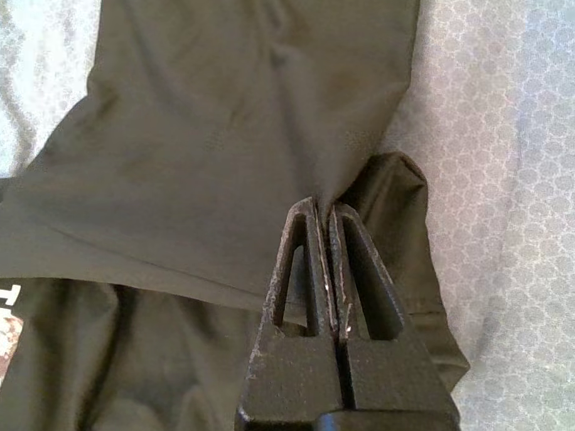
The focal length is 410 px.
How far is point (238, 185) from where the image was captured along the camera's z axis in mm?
175

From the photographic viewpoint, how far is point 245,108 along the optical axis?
18.4 centimetres

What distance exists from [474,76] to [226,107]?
112 mm

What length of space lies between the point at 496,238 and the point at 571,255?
2.7 cm

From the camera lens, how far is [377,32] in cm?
18.0

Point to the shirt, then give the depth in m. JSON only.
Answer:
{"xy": [209, 134], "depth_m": 0.187}

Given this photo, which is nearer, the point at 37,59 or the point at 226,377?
the point at 226,377

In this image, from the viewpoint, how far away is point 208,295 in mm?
163

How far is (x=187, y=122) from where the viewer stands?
0.192 m

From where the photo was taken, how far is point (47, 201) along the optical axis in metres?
0.192

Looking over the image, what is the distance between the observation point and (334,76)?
0.171m

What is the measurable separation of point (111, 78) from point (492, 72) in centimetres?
18.7

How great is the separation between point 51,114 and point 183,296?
15.7cm

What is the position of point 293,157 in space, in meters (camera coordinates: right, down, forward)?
(0.002, -0.024, 0.167)

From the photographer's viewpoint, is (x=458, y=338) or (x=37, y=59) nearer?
(x=458, y=338)

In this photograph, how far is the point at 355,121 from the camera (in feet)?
0.513

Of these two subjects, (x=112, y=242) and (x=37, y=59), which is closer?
(x=112, y=242)

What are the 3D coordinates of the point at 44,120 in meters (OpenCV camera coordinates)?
(-0.154, -0.060, 0.252)
